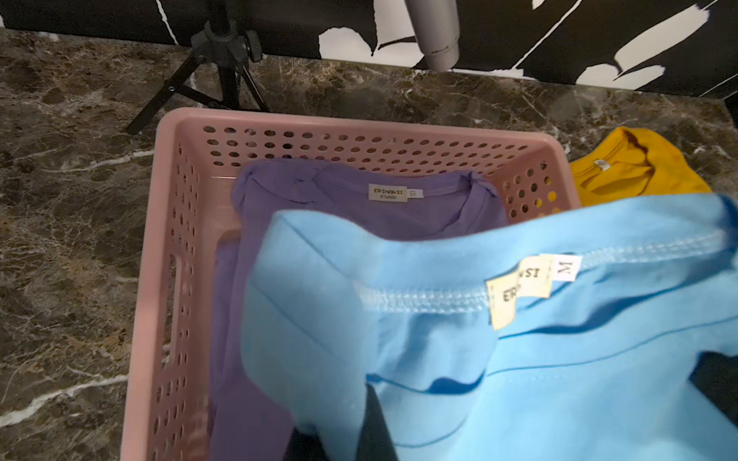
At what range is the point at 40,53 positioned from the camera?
25.8 cm

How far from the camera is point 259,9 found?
0.301 m

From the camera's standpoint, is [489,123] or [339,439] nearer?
[339,439]

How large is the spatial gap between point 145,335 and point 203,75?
0.835ft

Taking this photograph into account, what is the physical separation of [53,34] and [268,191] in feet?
0.842

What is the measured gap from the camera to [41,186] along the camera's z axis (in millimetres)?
231

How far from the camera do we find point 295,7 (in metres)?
0.307

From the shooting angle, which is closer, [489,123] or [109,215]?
[109,215]

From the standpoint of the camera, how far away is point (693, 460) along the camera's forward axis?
12.4 centimetres

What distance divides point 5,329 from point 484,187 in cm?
41.7

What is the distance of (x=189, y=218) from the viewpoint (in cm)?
22.4

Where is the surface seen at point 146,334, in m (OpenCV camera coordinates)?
(-0.125, 0.055, 0.162)

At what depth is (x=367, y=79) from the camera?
364mm

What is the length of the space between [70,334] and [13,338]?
3.6cm

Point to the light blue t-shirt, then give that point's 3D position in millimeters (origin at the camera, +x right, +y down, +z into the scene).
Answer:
(575, 409), at (79, 65, 127)

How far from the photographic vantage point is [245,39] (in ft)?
0.767

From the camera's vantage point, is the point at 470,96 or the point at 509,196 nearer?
the point at 509,196

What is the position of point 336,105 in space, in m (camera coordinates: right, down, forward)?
(-0.038, -0.132, 0.341)
